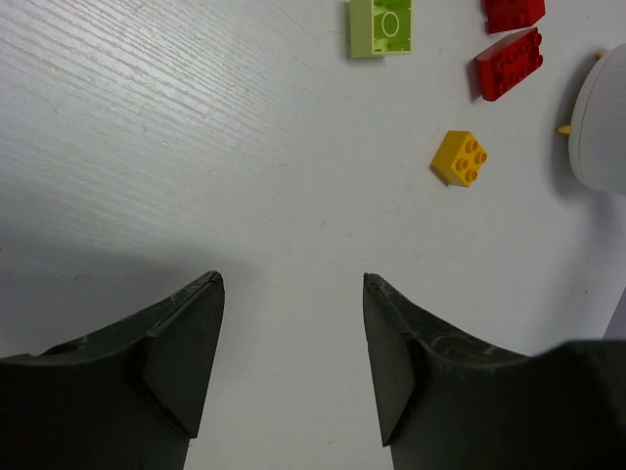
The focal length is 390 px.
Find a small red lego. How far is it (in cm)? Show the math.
Location: (514, 58)
Edge pixels: (496, 43), (523, 79)
Size in the image = √((523 - 496)² + (79 - 43)²) = 45 px
True size ≈ 3.5 cm
Depth = focal length × true size / size in the image = 390 × 3.5 / 45 = 30.3 cm
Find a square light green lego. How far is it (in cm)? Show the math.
Location: (379, 22)
Edge pixels: (350, 28), (411, 28)
Size in the image = 411 - 350 = 61 px
True size ≈ 3.6 cm
Depth = focal length × true size / size in the image = 390 × 3.6 / 61 = 23.0 cm
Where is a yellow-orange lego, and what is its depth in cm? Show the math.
Location: (460, 159)
Edge pixels: (448, 182), (473, 136)
Size in the image = √((473 - 448)² + (182 - 136)²) = 52 px
True size ≈ 3.8 cm
Depth = focal length × true size / size in the image = 390 × 3.8 / 52 = 28.5 cm
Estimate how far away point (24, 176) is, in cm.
16.3
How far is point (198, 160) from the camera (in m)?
0.201
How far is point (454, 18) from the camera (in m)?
0.271
